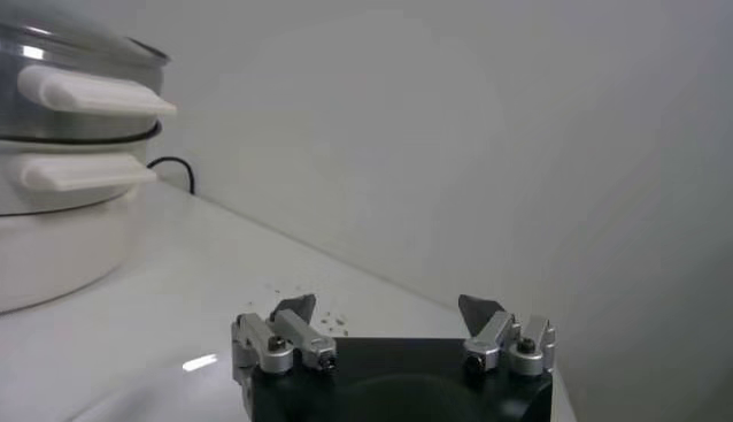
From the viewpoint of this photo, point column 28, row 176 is 25 cm away.
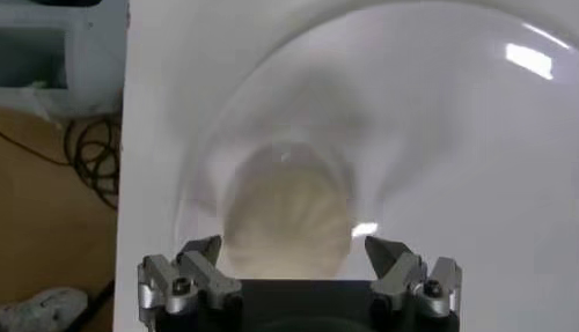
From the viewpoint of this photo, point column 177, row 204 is 27 cm away.
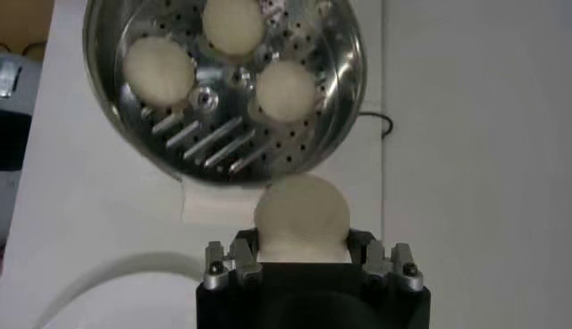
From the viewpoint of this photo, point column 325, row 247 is 22 cm away.
